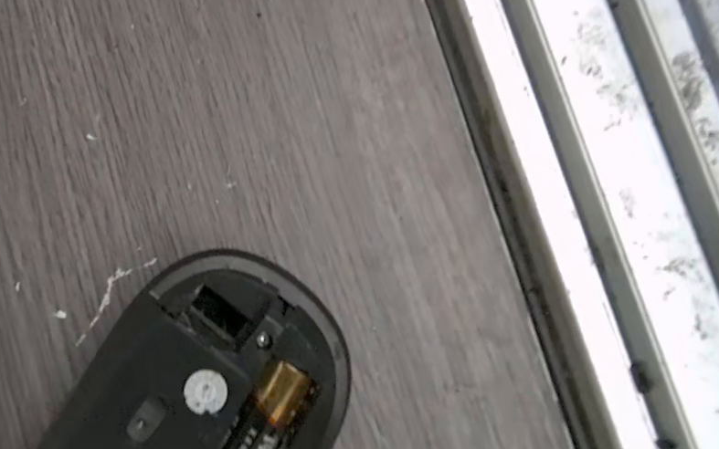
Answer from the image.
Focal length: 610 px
foreground pick, the spot at pixel (231, 357) vs the spot at pixel (306, 234) = the spot at pixel (231, 357)
the spot at pixel (517, 72) or the battery in front = the battery
camera range to the spot at pixel (692, 17) = 20.4 centimeters
upturned mouse position in the image = (174, 448)
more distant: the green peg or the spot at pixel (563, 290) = no green peg in view
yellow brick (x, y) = not found
